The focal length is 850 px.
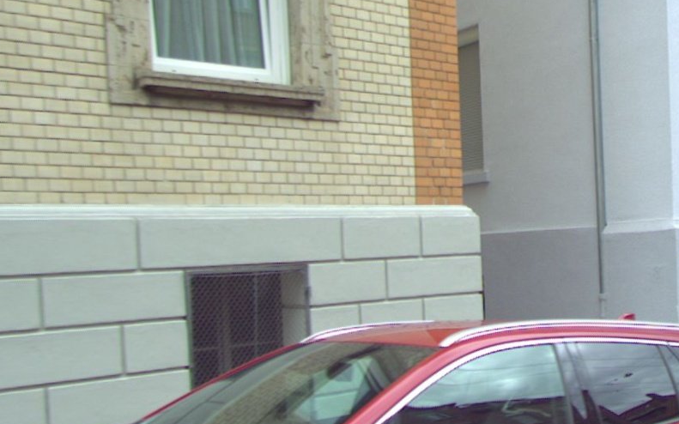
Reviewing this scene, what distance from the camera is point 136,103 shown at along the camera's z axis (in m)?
5.72

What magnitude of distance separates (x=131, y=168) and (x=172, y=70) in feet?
2.79

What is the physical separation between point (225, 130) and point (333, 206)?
3.15 feet

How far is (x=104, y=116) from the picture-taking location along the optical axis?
5.61 m

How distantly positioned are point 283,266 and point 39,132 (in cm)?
175

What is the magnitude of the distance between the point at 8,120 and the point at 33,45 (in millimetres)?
469

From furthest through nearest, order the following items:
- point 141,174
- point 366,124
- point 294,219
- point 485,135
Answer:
point 485,135 > point 366,124 > point 294,219 > point 141,174

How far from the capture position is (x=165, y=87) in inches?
229

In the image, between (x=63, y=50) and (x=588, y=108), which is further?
(x=588, y=108)

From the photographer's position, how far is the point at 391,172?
267 inches

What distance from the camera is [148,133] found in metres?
5.77

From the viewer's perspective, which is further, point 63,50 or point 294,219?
point 294,219

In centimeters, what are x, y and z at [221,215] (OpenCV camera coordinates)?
(-77, 3, 590)

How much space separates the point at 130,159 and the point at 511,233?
629 cm

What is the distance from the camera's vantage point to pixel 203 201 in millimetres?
5934

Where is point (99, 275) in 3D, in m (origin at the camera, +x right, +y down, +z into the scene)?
(-1.45, 0.38, 5.46)

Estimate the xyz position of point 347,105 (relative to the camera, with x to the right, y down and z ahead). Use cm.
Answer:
(8, -78, 660)

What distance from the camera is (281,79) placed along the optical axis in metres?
6.65

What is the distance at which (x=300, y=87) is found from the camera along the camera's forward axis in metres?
6.25

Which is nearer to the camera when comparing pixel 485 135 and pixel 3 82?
pixel 3 82

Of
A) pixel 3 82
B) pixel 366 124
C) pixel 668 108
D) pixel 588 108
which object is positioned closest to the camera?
pixel 3 82

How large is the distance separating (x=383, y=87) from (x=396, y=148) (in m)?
0.47

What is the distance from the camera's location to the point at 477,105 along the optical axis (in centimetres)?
1182
